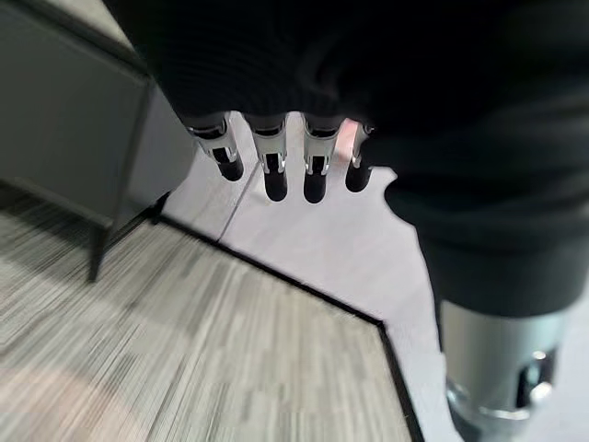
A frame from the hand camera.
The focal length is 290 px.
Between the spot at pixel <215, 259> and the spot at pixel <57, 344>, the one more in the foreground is the spot at pixel <57, 344>.
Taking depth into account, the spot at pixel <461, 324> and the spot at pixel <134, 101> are 555 mm apart.
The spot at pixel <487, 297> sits 71 mm from the camera.
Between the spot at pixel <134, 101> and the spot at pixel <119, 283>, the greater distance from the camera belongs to the spot at pixel <119, 283>.
